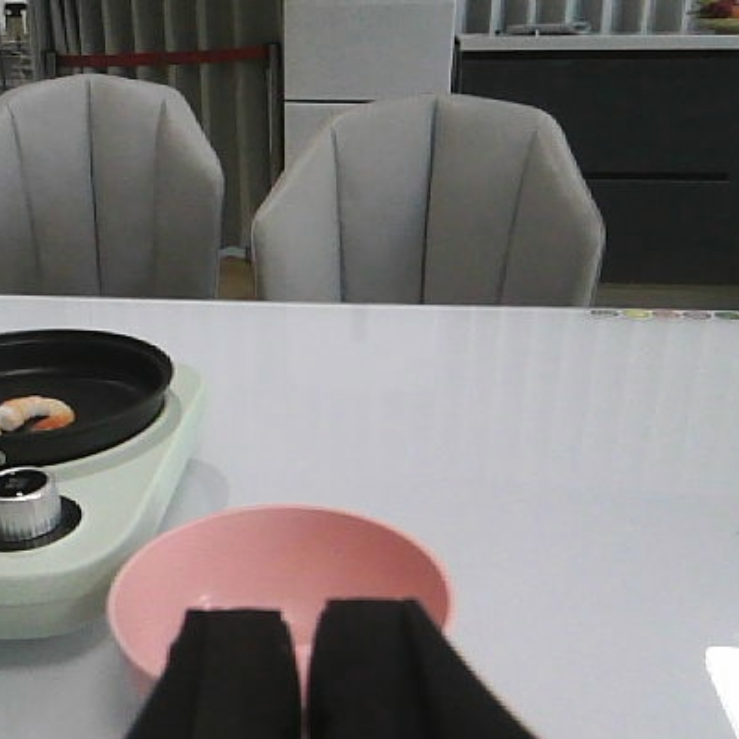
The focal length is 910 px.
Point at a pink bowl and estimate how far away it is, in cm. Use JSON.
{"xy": [289, 558], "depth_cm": 41.0}
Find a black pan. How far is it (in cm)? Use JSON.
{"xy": [111, 377], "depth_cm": 55.9}
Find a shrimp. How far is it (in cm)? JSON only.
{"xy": [54, 411], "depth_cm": 50.6}
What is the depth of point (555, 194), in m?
1.190
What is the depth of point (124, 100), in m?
1.731
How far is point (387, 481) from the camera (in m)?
0.556
